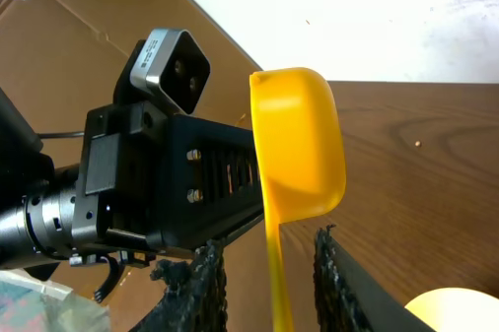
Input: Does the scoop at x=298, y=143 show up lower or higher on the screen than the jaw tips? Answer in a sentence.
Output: The scoop at x=298, y=143 is higher in the photo.
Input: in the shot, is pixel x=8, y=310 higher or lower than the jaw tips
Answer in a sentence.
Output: Pixel x=8, y=310 is lower in the shot.
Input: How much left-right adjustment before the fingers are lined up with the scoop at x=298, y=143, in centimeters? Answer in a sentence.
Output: The lateral move that lines the hand up with the scoop at x=298, y=143 is 1.4 cm right.
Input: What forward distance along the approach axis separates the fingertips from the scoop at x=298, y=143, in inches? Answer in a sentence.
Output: Projected onto the approach axis, the distance from the fingertips to the scoop at x=298, y=143 comes to 1.1 in.
